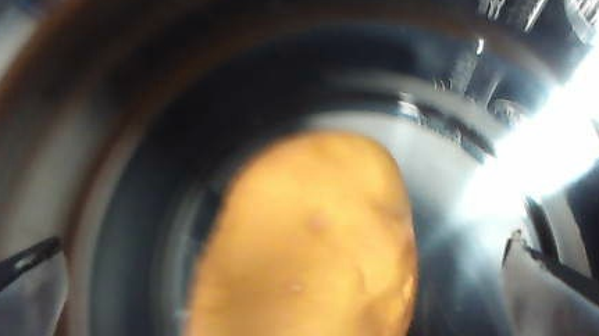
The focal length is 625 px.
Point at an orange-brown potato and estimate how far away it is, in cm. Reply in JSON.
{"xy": [303, 276], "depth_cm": 14.8}
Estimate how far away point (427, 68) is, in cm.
22.9
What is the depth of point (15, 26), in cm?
16.4
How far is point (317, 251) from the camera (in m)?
0.150
